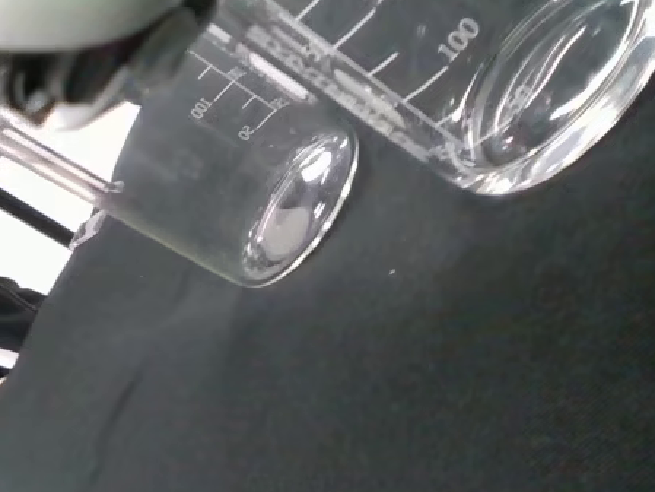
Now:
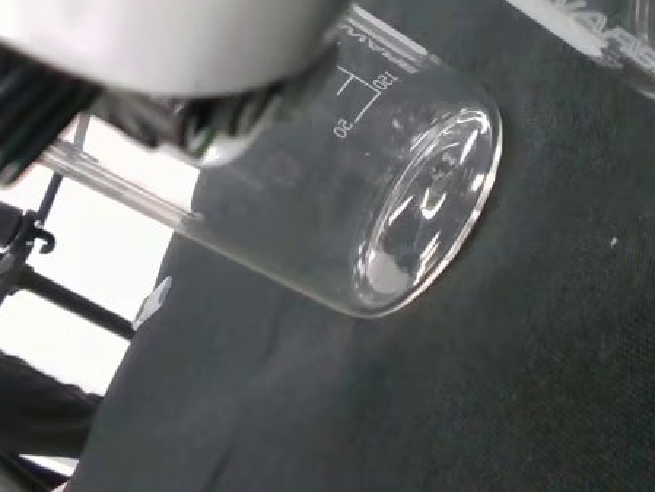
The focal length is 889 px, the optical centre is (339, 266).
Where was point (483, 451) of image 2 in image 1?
[298, 400]
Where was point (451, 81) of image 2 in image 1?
[326, 113]
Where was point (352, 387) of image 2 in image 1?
[230, 340]
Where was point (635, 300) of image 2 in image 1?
[395, 314]
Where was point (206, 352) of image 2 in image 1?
[130, 286]
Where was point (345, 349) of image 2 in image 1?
[230, 309]
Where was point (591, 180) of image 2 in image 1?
[395, 221]
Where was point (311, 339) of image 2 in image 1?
[208, 295]
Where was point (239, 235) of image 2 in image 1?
[154, 218]
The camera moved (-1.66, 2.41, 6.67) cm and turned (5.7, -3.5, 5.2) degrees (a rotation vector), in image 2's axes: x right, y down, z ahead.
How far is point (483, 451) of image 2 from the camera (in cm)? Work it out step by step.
Same point in image 1: (298, 400)
Lens distortion: small
Corrected for the turn = (298, 400) rotated by (-5.7, 3.5, -5.2) degrees = (369, 493)
Disparity in x = 369 - 483 = -114 px
Pixels from centre = 369 - 339 = 30 px
Depth = (focal length * move right - pixels from centre * move ahead) / disparity = (889 * (-1.66) - 30 * 6.67) / (-114) = (-1475.74 - 200.1) / (-114) = -1675.84 / (-114) = 14.7 cm
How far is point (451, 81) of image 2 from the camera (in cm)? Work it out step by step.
Same point in image 1: (326, 113)
Lens distortion: small
Corrected for the turn = (326, 113) rotated by (-5.7, 3.5, -5.2) degrees = (370, 202)
Disparity in y = 202 - 81 = 121 px
Pixels from centre = 202 - 266 = -64 px
Depth = (focal length * move down - pixels from centre * move ahead) / disparity = (889 * 2.41 - (-64) * 6.67) / 121 = (2142.49 - (-426.88)) / 121 = 2569.37 / 121 = 21.2 cm
